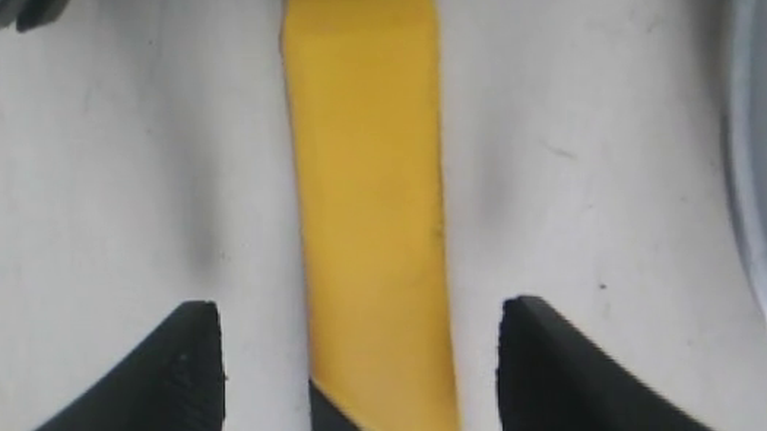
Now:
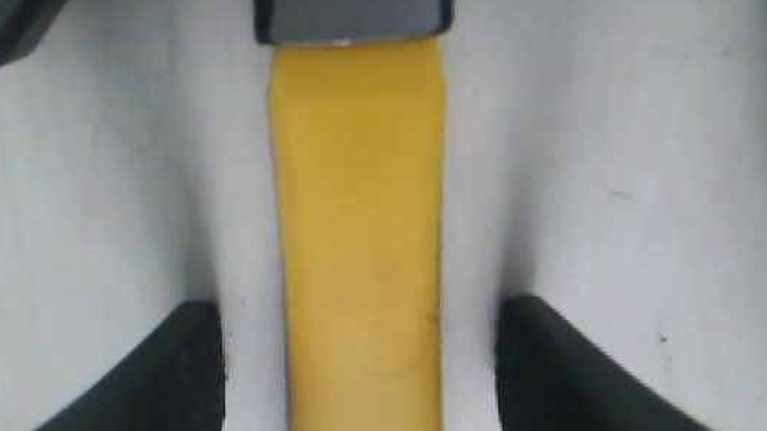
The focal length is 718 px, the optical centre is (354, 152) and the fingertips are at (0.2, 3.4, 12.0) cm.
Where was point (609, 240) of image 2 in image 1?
[555, 195]
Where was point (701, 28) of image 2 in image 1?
[628, 7]
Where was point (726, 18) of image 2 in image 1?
out of view
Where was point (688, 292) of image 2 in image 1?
[623, 244]
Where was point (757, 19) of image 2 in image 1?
out of view
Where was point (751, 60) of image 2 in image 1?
[670, 32]
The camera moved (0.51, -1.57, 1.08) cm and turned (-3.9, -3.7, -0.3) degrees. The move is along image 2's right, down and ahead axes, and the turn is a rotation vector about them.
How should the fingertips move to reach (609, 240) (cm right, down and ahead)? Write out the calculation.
In image 1: (555, 195)
Lens distortion: small
Without the rotation = (555, 195) rotated by (3.9, 3.7, 0.3) degrees = (605, 148)
Parallax in y = 148 − 240 = -92 px
Pixels from centre = 148 − 152 = -4 px
Depth = (focal length × move down − pixels from centre × move ahead) / parallax = (718 × (-1.57) − (-4) × 1.08) / (-92) = (-1127.26 − (-4.32)) / (-92) = -1122.94 / (-92) = 12.2 cm
Right of the camera = (x − centre x) × depth / focal length = (609 − 354) × 12.2 / 718 = 4.3 cm
Down from the camera = (y − centre y) × depth / focal length = (240 − 152) × 12.2 / 718 = 1.5 cm
From the fingertips = (right, down, depth) − fingertips = (4.3, 1.5, 12.2) − (0.2, 3.4, 12.0) = (4.1, -1.9, 0.2) cm
Between the fingers? maybe
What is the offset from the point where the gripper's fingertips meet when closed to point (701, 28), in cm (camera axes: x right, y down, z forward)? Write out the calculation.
In image 1: (628, 7)
Lens distortion: small
Without the rotation = (628, 7) rotated by (3.9, 3.7, 0.3) degrees = (689, -48)
Parallax in y = -48 − 28 = -76 px
Pixels from centre = -48 − 152 = -200 px
Depth = (focal length × move down − pixels from centre × move ahead) / parallax = (718 × (-1.57) − (-200) × 1.08) / (-76) = (-1127.26 − (-216)) / (-76) = -911.26 / (-76) = 12.0 cm
Right of the camera = (x − centre x) × depth / focal length = (701 − 354) × 12.0 / 718 = 5.8 cm
Down from the camera = (y − centre y) × depth / focal length = (28 − 152) × 12.0 / 718 = -2.1 cm
From the fingertips = (right, down, depth) − fingertips = (5.8, -2.1, 12.0) − (0.2, 3.4, 12.0) = (5.6, -5.5, 0.0) cm
Between the fingers? no
